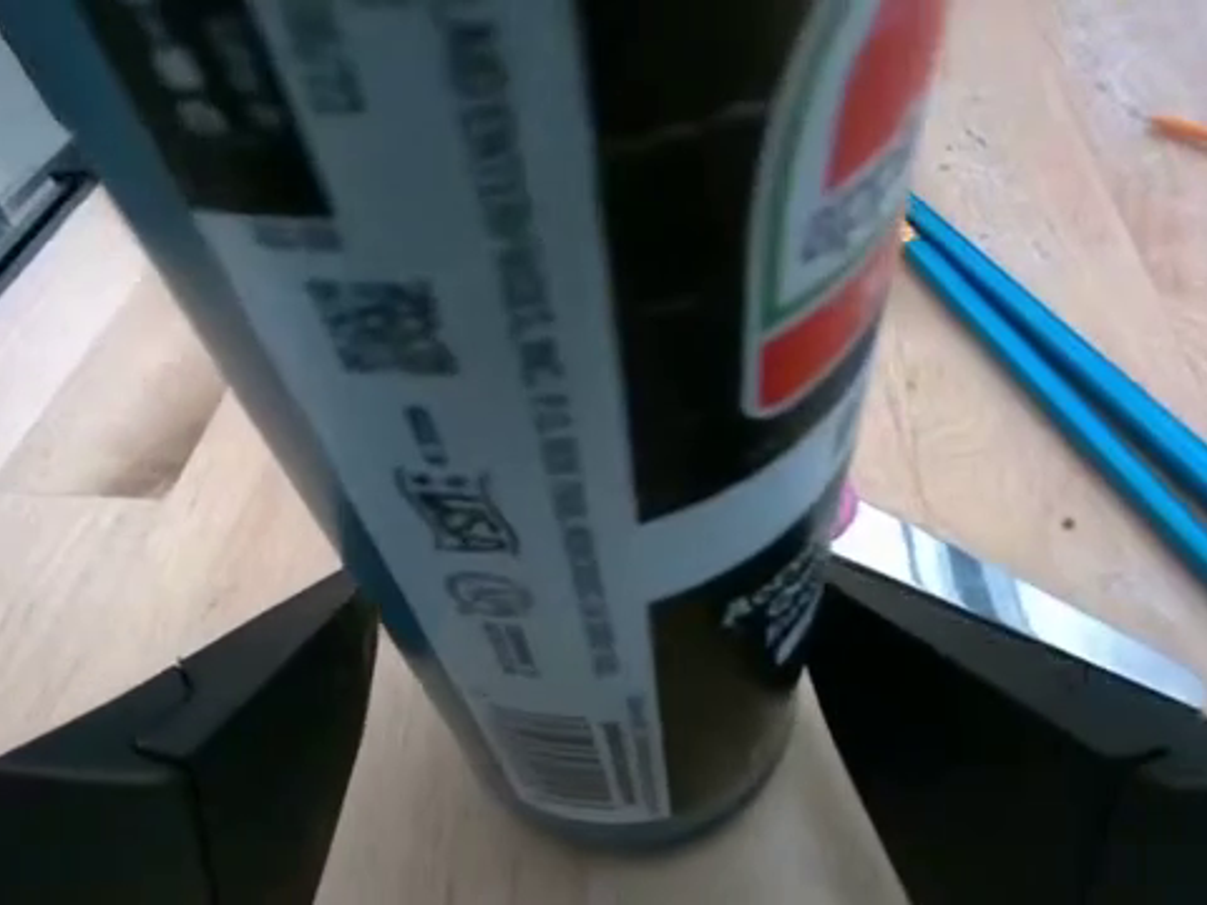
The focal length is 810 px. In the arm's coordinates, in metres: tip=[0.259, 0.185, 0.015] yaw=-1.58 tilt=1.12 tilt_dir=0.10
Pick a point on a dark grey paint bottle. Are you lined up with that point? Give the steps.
Dark grey paint bottle: pixel (529, 380)
Going straight down, the gripper lands at: (614, 703)
Offset right in the image ≈ 0.004 m
Offset up in the image ≈ -0.024 m (measured parallel to the ground, though from here the point appears above the landing spot)
Image right, in the arm's axes = (cos(yaw), sin(yaw)) = (cos(-1.58), sin(-1.58)) = (-0.009, -1.000)
Image up, in the arm's axes = (-sin(yaw), cos(yaw)) = (1.000, -0.009)
Move = offset right × image right + offset up × image up = 0.004 × (-0.009, -1.000) + (-0.024) × (1.000, -0.009) = (-0.024, -0.004) m
New position = tip + move = (0.259, 0.185) + (-0.024, -0.004) = (0.235, 0.181) m
Length of the move = √((-0.024)² + (-0.004)²) = 0.024 m
Lined up (within 0.02 m)? 0.024 ≥ 0.02, so no
